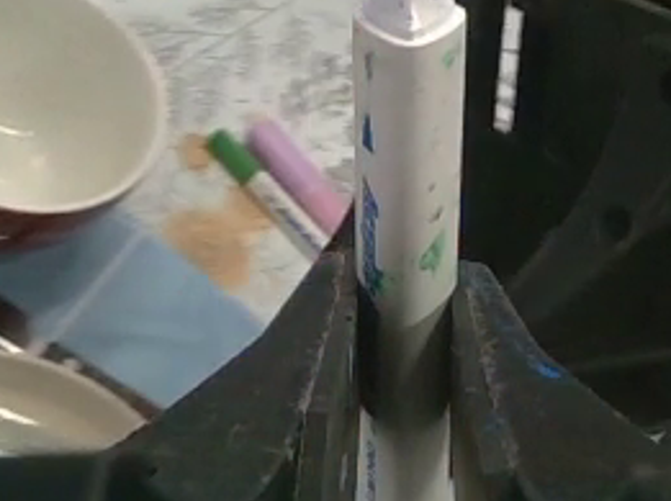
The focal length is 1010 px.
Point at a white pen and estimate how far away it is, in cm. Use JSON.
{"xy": [410, 24], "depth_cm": 10.8}
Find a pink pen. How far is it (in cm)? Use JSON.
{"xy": [271, 145], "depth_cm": 50.8}
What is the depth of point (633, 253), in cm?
23.2
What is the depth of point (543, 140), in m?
0.275
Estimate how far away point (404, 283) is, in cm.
12.4
